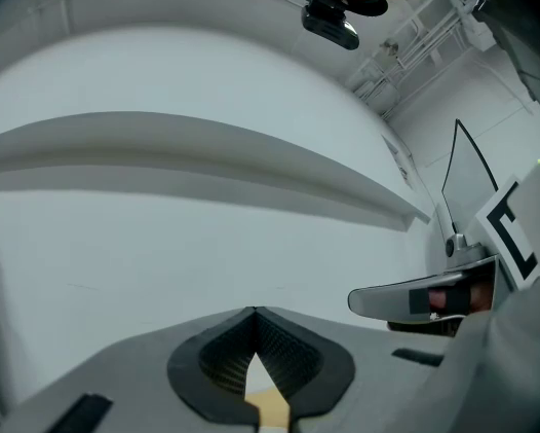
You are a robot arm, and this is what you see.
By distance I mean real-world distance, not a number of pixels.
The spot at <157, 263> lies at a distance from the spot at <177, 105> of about 43cm.
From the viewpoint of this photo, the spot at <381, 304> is 10cm away.
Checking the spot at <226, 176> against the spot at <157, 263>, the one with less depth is the spot at <157, 263>.
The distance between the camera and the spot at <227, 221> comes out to 46cm.
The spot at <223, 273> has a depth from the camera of 40cm.
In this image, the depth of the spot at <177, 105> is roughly 33cm.
